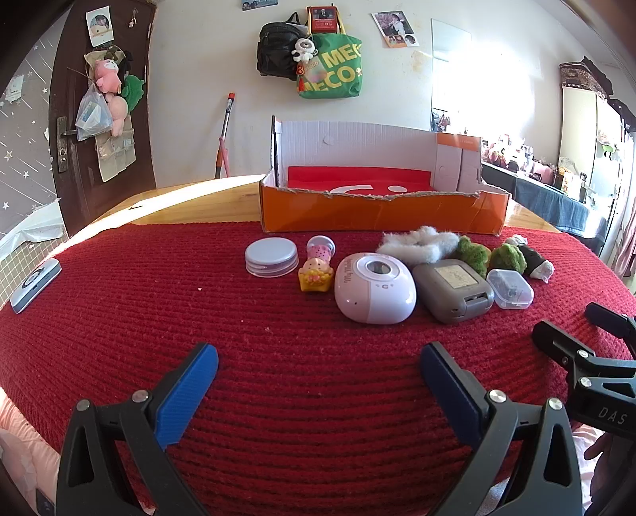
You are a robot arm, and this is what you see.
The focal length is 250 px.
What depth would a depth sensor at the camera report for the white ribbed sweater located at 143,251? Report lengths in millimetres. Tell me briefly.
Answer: I can't find the white ribbed sweater in this picture.
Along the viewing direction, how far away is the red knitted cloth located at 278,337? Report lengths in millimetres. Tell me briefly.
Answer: The depth of the red knitted cloth located at 278,337 is 125 mm.
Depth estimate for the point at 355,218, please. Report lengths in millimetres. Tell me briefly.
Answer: From where the picture was taken, the point at 355,218 is about 216 mm away.
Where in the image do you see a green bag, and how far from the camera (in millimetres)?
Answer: 330,68, 852 mm
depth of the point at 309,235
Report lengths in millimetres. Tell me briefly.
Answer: From where the picture was taken, the point at 309,235 is about 222 mm away.
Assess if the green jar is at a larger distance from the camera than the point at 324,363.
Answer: I can't spot any green jar.
